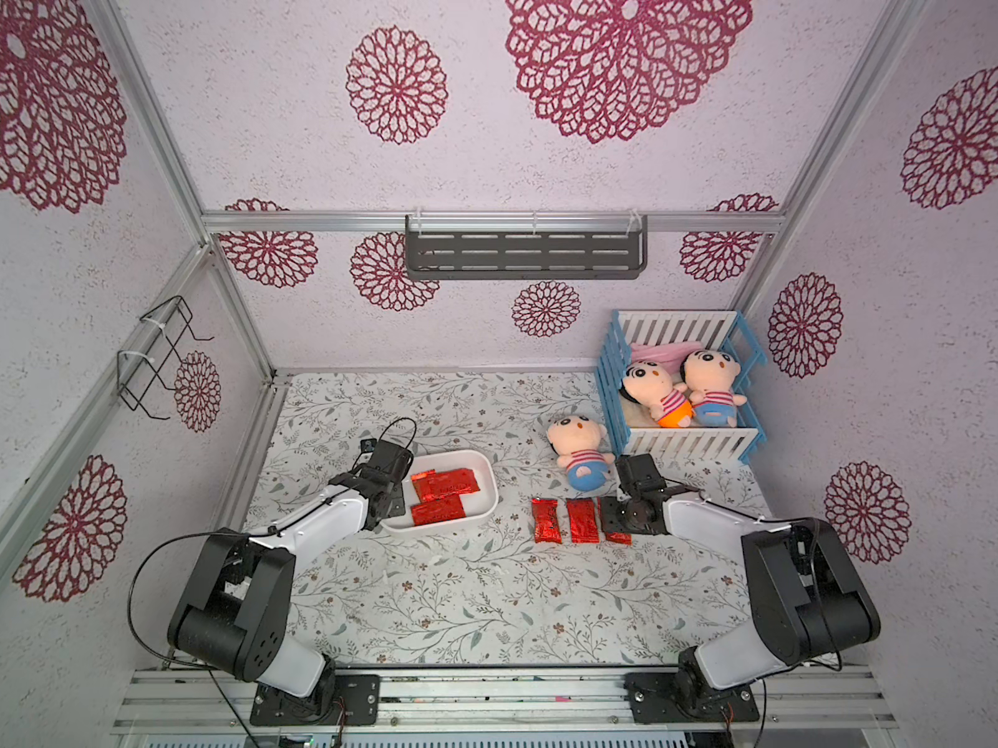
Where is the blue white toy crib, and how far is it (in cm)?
(720, 328), 110.4 cm
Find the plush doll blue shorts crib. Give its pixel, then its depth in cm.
(710, 375), 102.0 cm
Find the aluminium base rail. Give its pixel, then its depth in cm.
(162, 700), 76.5 cm
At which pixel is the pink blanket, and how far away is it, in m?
(670, 356), 1.117 m
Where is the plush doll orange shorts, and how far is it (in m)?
(650, 385), 1.030 m
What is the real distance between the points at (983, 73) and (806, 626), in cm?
75.8
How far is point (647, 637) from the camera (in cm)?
82.1
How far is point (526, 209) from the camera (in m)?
0.95
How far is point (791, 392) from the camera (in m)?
0.97
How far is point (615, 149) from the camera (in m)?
0.87
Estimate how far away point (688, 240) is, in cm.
101.7
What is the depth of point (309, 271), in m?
1.05
